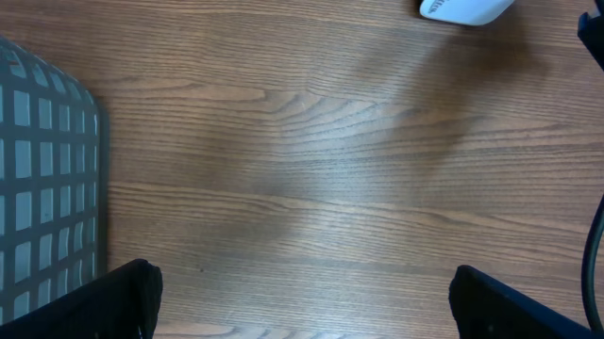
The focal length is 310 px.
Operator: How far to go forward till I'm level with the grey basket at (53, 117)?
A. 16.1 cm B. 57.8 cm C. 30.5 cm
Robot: A
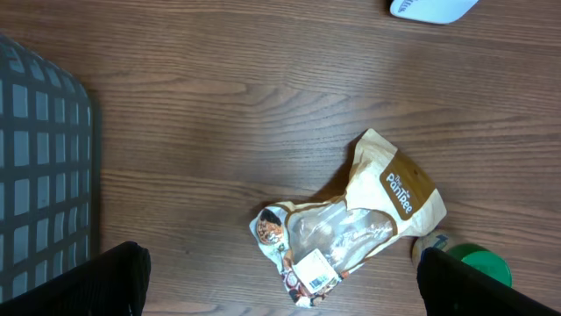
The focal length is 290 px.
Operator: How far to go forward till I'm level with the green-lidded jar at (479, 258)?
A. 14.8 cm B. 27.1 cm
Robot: A
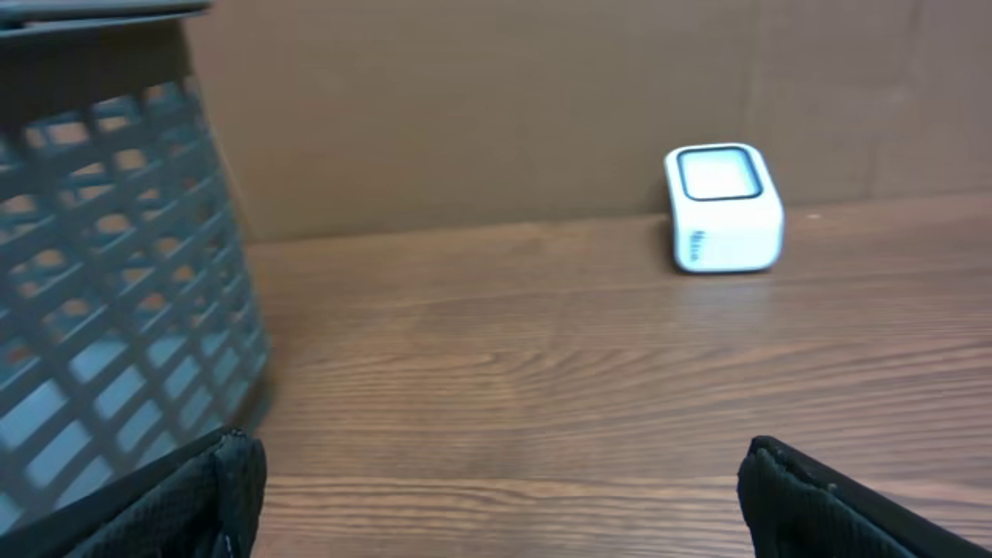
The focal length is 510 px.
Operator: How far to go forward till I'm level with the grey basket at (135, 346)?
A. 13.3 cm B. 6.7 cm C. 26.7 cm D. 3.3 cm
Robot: A
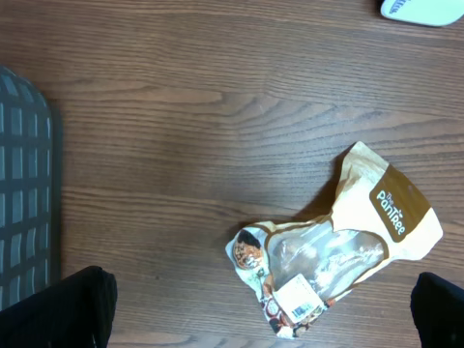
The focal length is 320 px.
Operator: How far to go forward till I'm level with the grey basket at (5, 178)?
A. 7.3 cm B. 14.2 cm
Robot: B
